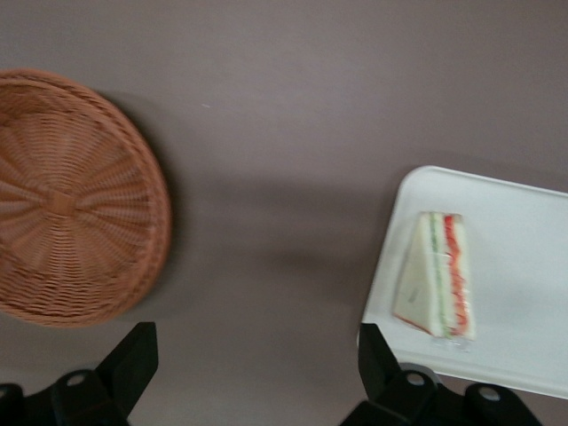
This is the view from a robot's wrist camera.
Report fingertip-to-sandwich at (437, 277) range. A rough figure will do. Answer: 27 centimetres.
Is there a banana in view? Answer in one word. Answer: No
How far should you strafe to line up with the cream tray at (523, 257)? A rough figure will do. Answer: Right 30 centimetres.
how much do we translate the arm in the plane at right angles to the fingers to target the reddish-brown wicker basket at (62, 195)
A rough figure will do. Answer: Left 26 centimetres and up 4 centimetres.
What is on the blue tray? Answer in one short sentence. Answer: The tray is white, not blue, and it has a wrapped sandwich on it.
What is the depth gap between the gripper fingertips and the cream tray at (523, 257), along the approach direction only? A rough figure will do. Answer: 25 centimetres.
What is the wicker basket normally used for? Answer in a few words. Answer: Holding or serving food
